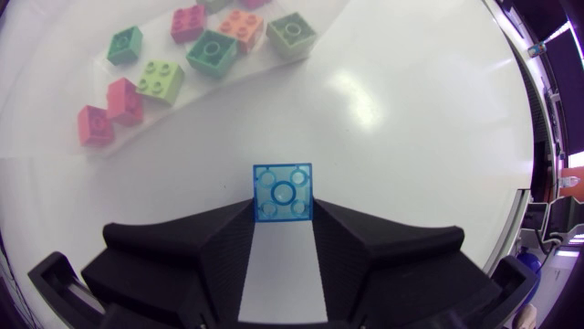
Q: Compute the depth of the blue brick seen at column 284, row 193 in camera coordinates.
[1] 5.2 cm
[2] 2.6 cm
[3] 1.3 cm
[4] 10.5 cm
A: 4
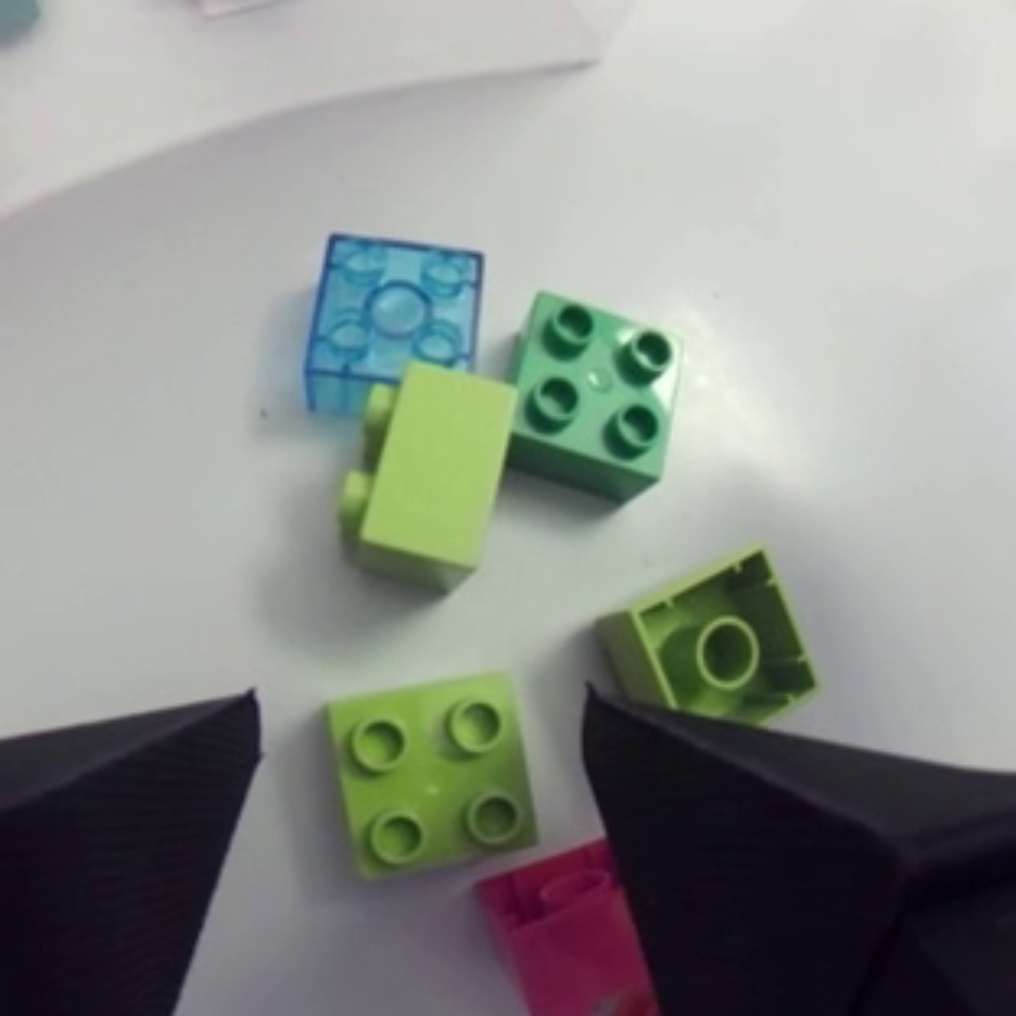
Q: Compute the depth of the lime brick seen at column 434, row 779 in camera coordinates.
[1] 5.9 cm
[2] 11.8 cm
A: 2
